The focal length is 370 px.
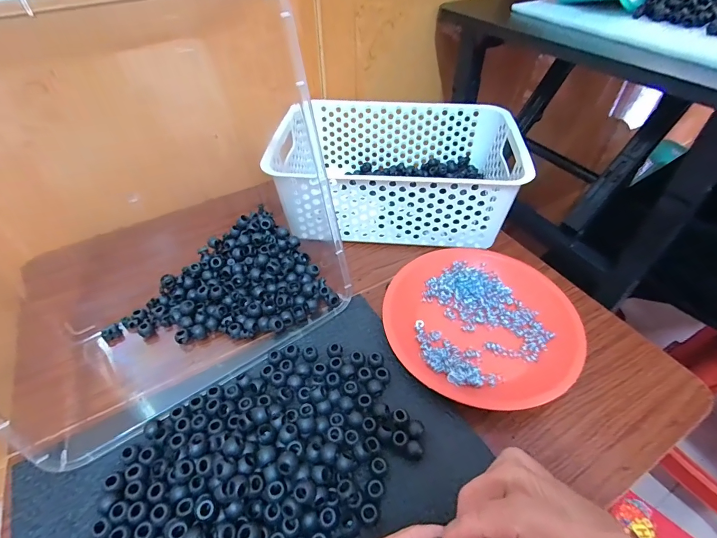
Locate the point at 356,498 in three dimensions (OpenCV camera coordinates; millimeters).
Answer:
(-1, 172, 276)

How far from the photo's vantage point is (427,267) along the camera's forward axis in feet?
1.433

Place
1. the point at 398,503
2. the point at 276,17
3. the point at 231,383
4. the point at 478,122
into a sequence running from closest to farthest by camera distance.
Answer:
the point at 398,503 → the point at 231,383 → the point at 276,17 → the point at 478,122

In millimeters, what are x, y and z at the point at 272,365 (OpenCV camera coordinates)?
(-82, 93, 355)

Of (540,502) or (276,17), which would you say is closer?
(540,502)

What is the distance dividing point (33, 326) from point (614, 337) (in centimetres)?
64.5

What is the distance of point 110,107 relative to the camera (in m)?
0.446

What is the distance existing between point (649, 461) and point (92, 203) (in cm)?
68.8

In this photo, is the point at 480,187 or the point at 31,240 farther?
the point at 31,240

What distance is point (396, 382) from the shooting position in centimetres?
35.3

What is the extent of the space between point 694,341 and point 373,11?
94.6 cm

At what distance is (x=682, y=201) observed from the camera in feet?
1.271

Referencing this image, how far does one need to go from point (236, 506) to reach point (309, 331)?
168 millimetres

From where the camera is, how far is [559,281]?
45.2 centimetres

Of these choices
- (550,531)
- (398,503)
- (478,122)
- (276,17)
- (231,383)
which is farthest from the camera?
(478,122)

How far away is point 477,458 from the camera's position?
0.300 m

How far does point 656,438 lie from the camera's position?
1.065 ft

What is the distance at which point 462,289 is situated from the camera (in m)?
0.426

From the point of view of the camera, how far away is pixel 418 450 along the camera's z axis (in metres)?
0.301

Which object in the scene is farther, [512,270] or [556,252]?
[556,252]

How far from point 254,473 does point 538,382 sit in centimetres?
25.9

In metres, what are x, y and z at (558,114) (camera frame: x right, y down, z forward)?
(0.562, -0.435, 1.036)

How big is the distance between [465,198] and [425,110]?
0.640 feet
